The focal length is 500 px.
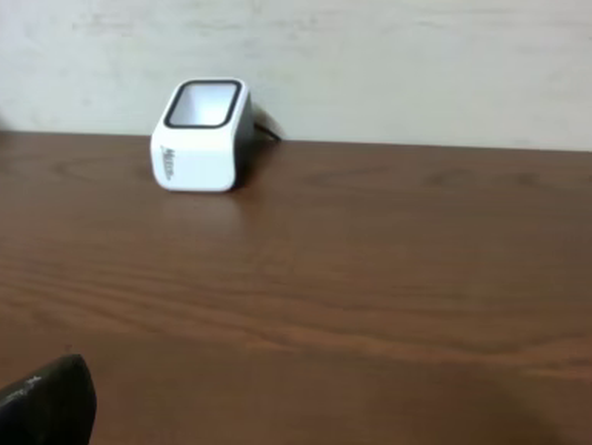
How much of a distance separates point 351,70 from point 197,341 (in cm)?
35.6

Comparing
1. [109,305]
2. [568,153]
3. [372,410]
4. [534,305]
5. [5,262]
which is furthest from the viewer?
[568,153]

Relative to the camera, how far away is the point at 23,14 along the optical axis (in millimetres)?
629

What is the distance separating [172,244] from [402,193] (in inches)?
8.77

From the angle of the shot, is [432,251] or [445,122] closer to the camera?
[432,251]

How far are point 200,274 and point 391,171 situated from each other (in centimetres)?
23.9

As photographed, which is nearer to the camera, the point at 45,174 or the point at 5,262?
the point at 5,262

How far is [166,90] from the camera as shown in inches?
24.95

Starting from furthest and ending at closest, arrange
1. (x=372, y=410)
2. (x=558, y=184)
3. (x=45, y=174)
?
1. (x=45, y=174)
2. (x=558, y=184)
3. (x=372, y=410)

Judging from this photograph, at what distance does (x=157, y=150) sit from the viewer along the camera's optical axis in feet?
1.675

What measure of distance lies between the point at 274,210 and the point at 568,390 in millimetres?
293

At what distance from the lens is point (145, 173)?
578 mm

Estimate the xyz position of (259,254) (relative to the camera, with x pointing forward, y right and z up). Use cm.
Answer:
(42.2, -3.0, -2.7)

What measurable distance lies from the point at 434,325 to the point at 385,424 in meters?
0.085

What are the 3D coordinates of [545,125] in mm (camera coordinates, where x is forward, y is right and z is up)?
(535, 280, 109)

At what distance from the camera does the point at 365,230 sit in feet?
1.443

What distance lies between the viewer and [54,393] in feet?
0.280

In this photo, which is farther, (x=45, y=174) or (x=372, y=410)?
(x=45, y=174)

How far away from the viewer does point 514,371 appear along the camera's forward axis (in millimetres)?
294

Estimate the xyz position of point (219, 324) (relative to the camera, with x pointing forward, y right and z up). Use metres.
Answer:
(0.357, -0.053, -0.071)

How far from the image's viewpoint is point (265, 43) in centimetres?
57.0

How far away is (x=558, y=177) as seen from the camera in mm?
493

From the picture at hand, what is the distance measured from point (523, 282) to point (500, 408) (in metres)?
0.120
